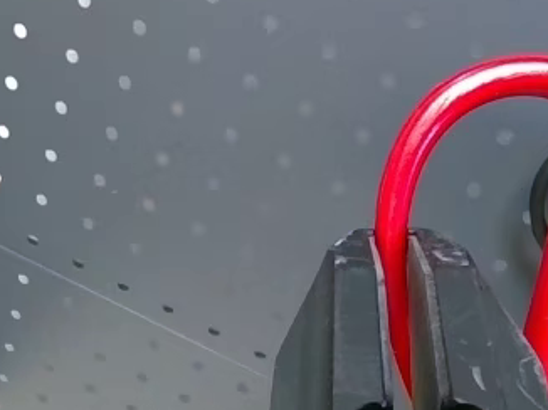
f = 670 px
extra camera distance point (256,150) compared to point (535,362) = 18.8 centimetres
point (157,306) distance from point (0,407) = 13.0 centimetres
depth of point (0,407) = 37.8 centimetres
